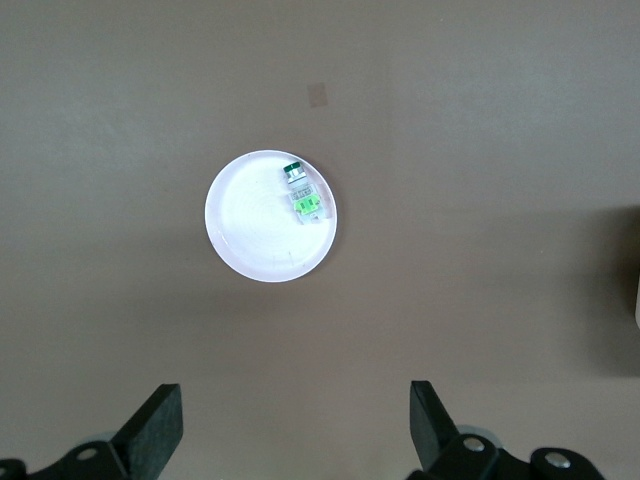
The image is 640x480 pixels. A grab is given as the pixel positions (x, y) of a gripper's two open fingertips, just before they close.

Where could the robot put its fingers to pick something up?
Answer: [[283, 208], [346, 199]]

